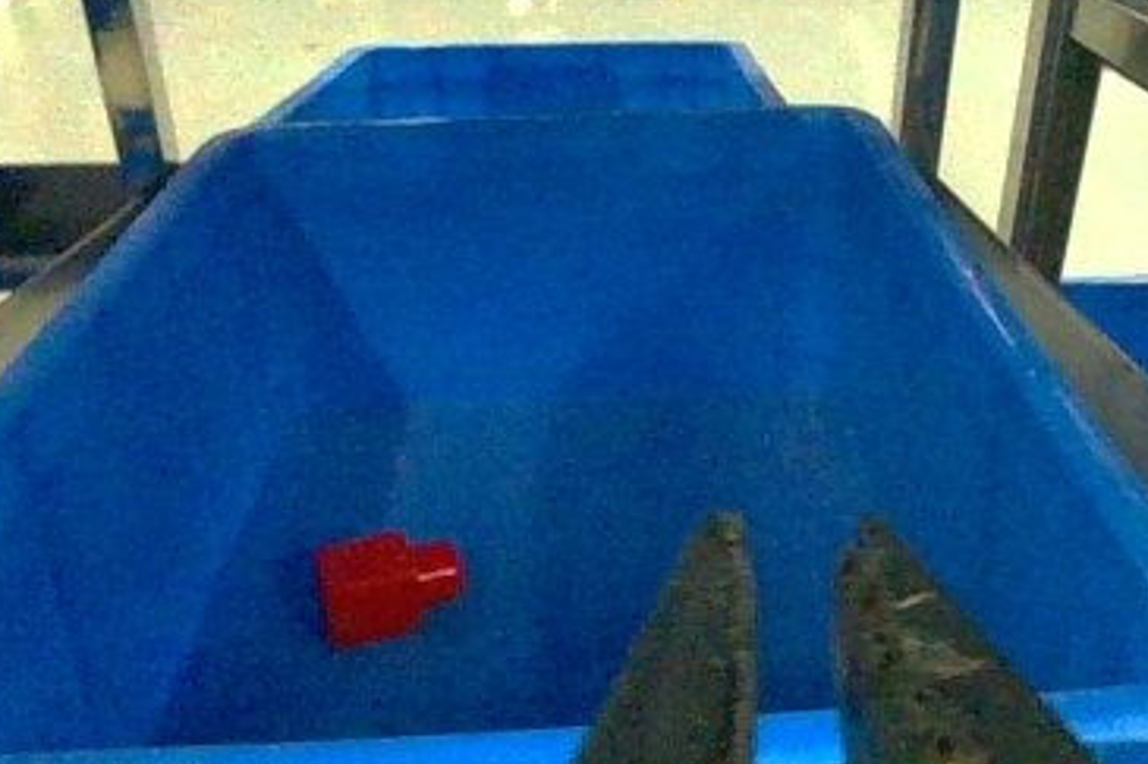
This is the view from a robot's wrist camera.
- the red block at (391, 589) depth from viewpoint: 20.4 inches.
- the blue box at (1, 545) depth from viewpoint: 14.1 inches.
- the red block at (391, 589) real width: 2.3 inches.
